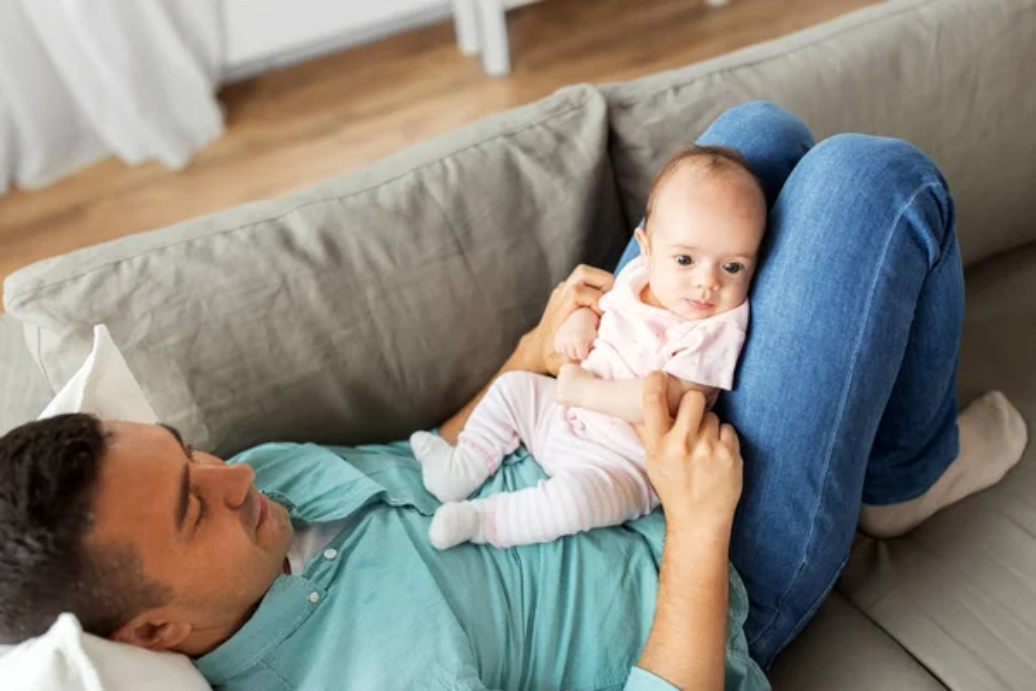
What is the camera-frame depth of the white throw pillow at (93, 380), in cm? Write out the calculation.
Edges: (38, 416), (157, 416)
Real size parallel to the image plane ≈ 13.7 cm
Size in the image = 157 - 38 = 119 px
Focal length ≈ 930 px
Depth = focal length * real size / size in the image = 930 * 13.7 / 119 = 107.1 cm
